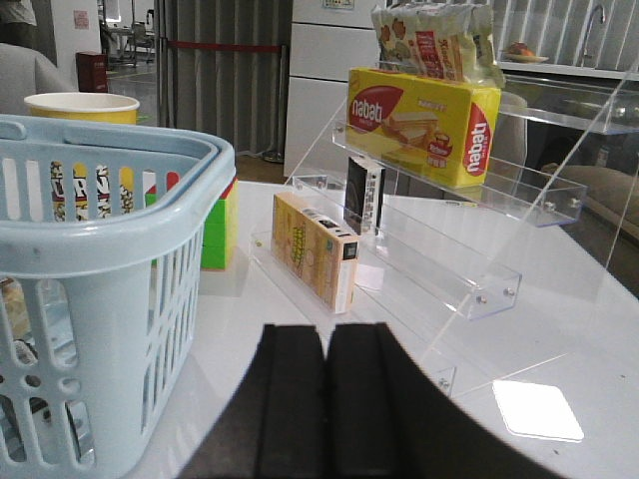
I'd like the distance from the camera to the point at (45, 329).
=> About 23.9 centimetres from the camera.
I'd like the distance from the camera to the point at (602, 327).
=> About 53.1 centimetres from the camera.
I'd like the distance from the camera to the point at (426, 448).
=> About 6.9 centimetres from the camera.
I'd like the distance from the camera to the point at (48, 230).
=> About 20.3 centimetres from the camera.
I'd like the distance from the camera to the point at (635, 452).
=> About 36.6 centimetres from the camera.
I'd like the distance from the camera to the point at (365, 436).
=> About 7.8 centimetres from the camera.
